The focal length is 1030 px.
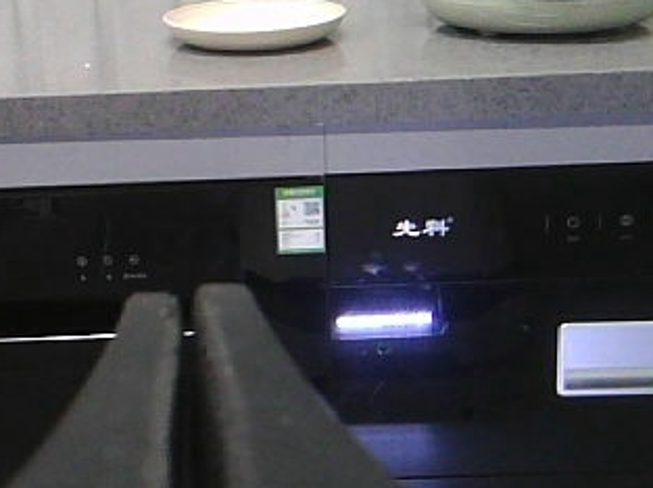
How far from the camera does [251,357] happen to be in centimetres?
10.2

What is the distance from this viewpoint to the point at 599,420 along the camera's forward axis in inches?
41.51

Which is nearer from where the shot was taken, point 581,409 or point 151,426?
point 151,426

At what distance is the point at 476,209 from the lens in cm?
96.2

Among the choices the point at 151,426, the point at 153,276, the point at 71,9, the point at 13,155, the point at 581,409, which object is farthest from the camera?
the point at 71,9

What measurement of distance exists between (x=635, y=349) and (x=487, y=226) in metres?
0.184

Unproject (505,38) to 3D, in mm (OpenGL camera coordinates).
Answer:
(175, 201, -1036)

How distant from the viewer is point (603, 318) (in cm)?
101.4

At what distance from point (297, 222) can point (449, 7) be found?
280mm

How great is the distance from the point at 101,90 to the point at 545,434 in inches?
20.78

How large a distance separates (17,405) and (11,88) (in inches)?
11.81

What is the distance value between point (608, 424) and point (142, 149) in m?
0.506

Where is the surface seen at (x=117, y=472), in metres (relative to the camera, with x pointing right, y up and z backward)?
(-0.016, -0.018, -0.082)

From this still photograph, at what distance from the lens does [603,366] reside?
3.388ft

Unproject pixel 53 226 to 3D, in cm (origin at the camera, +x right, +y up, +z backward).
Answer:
(-24.6, 1.4, -92.9)

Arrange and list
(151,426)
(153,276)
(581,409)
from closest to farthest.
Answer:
(151,426) < (153,276) < (581,409)

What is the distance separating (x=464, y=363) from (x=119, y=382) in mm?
939

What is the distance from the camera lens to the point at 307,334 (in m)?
0.993

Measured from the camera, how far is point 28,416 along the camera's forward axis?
0.987m

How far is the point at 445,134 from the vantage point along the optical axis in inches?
36.62

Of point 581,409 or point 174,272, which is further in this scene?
point 581,409

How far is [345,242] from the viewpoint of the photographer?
3.159 feet

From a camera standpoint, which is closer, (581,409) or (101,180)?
(101,180)
